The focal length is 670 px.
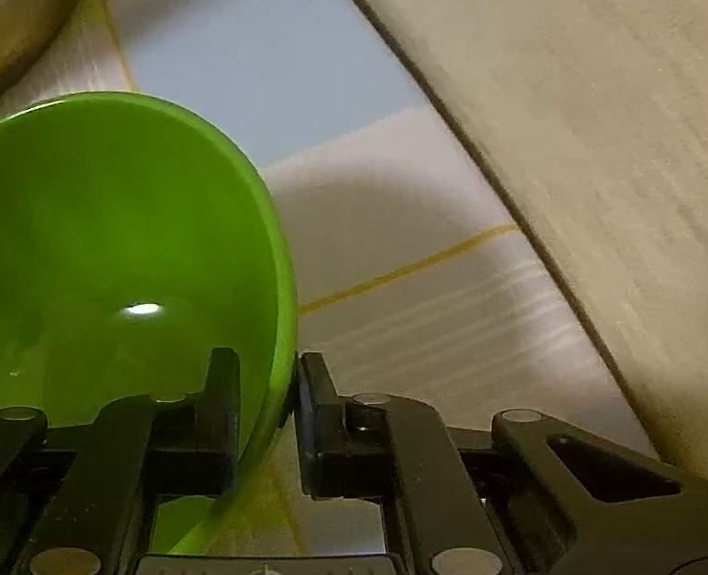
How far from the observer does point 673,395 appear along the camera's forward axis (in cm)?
20.5

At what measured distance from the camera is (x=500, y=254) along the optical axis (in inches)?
10.25

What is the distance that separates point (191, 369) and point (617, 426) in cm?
14.5

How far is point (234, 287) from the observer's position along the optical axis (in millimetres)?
181

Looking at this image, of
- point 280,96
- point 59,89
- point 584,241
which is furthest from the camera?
point 59,89

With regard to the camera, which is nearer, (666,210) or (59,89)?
(666,210)

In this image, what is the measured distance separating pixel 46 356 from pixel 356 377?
0.361 feet

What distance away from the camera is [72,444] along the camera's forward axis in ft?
0.28

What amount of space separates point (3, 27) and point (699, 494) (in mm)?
364

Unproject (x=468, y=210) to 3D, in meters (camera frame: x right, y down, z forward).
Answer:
(0.046, -0.030, 0.271)

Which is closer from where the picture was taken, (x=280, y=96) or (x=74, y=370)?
(x=74, y=370)

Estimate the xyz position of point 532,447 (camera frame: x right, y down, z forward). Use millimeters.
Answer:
(24, 21, 86)

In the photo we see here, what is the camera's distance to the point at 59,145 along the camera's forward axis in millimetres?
175

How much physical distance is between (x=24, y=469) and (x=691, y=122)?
0.15 metres

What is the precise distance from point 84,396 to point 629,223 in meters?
0.17

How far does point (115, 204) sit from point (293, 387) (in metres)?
0.09

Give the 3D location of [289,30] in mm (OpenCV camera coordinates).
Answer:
(-31, -131, 331)

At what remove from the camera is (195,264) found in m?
0.19

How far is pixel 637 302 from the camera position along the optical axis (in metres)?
0.21

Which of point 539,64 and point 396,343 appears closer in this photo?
point 539,64

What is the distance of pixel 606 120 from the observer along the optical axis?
0.580ft

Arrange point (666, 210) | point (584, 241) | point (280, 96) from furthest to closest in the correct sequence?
point (280, 96) → point (584, 241) → point (666, 210)

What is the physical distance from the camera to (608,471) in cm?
8.2
